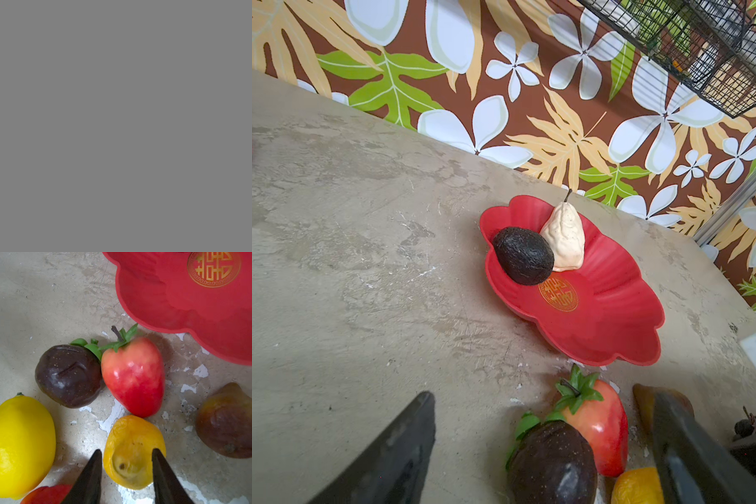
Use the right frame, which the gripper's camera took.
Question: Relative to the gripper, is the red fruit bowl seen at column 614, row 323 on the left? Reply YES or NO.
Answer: NO

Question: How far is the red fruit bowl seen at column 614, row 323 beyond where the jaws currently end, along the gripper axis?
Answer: 23.2 centimeters

